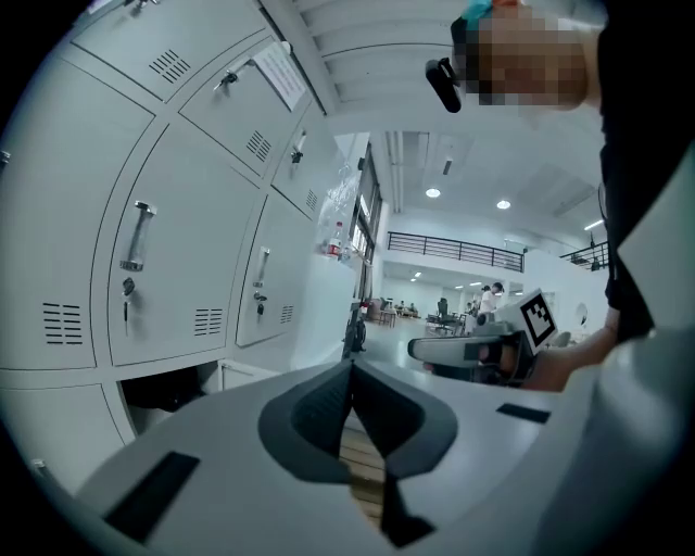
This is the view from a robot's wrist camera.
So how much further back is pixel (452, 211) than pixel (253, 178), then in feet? Approximately 16.2 feet
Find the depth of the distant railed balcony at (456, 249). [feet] Approximately 16.4 feet
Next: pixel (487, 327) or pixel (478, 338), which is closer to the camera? Pixel (478, 338)
